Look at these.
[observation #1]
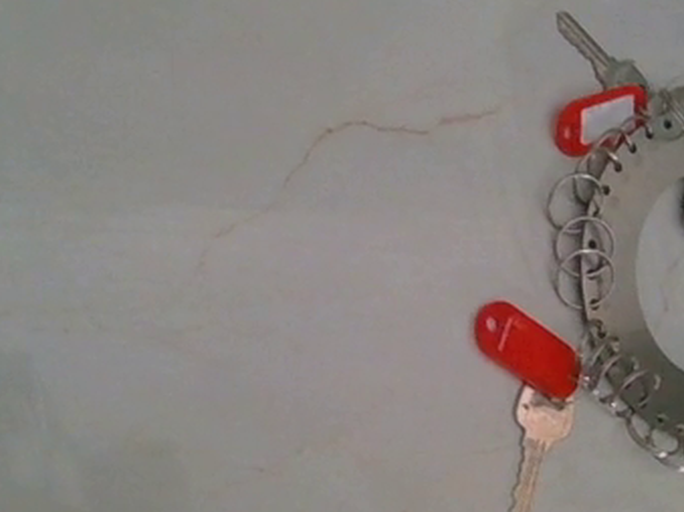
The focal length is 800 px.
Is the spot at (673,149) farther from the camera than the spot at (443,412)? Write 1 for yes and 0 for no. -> 1
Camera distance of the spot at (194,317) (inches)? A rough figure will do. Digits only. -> 9
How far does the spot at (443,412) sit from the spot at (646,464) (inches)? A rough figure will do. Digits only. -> 4
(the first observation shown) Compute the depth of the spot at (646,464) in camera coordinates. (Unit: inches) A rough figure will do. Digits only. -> 12
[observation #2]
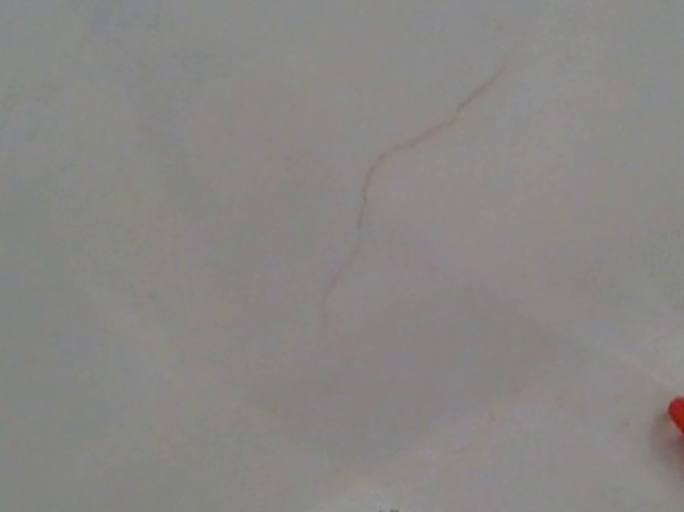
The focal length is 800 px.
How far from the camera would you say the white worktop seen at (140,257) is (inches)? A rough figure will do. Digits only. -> 11
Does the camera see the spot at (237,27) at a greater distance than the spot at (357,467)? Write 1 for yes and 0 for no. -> 1
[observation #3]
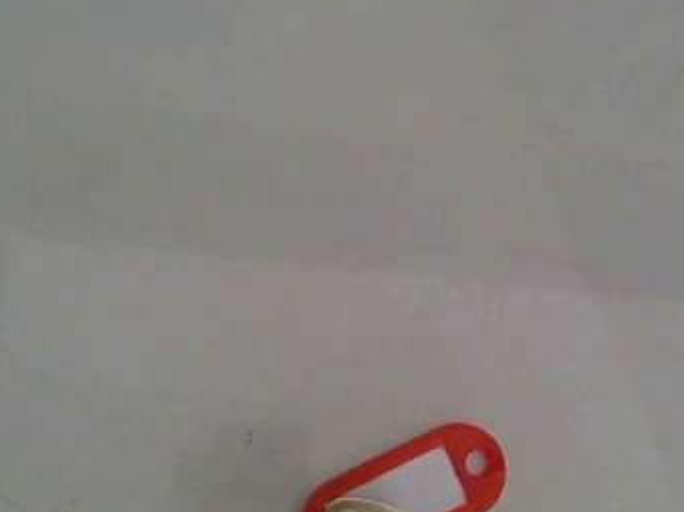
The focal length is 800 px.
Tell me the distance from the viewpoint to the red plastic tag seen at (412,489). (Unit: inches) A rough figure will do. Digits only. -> 7
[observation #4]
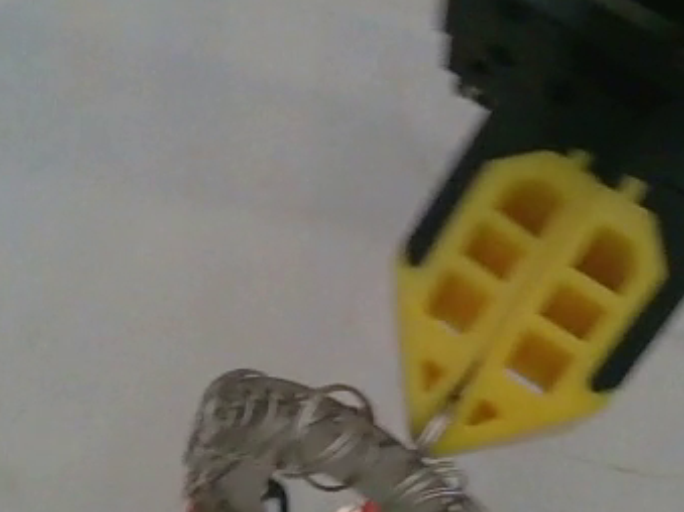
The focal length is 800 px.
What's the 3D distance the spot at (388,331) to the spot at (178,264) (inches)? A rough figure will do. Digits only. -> 4
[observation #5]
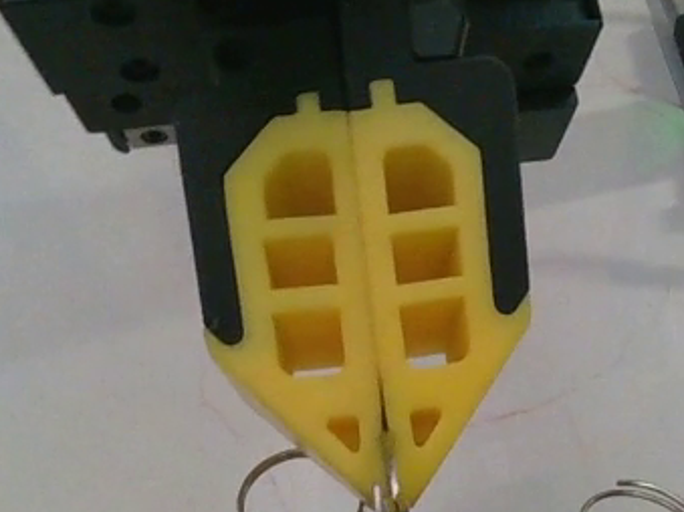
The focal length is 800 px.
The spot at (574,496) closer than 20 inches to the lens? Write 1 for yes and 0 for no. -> 1
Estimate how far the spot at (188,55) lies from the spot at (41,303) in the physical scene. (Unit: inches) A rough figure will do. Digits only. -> 14
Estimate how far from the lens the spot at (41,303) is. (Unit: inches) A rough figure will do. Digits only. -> 18
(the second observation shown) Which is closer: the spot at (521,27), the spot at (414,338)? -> spot at (414,338)
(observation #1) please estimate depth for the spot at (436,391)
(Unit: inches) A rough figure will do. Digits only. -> 11
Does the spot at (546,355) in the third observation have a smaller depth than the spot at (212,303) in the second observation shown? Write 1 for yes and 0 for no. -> 1
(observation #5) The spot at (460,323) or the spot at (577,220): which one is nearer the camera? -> spot at (460,323)
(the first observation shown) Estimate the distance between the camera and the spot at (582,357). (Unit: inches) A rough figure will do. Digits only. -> 12
